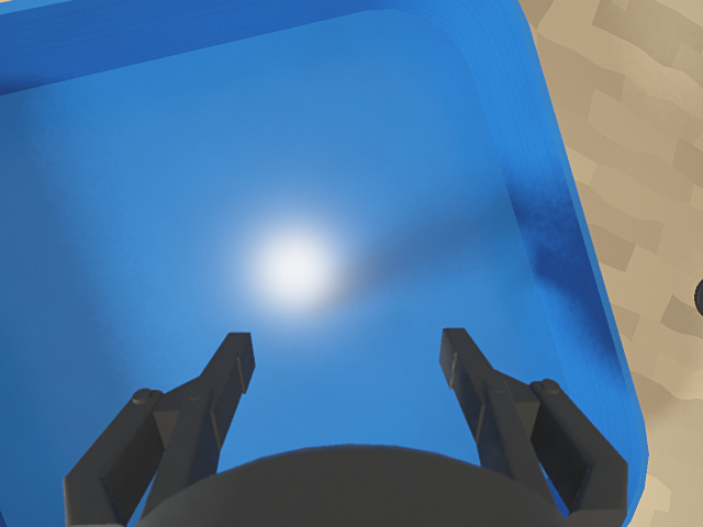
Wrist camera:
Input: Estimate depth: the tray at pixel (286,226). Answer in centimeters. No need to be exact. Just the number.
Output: 15
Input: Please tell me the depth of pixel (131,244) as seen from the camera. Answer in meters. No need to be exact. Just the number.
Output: 0.14
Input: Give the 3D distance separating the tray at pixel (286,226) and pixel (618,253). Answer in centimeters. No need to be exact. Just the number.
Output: 17
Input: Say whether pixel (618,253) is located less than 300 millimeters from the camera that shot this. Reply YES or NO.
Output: YES
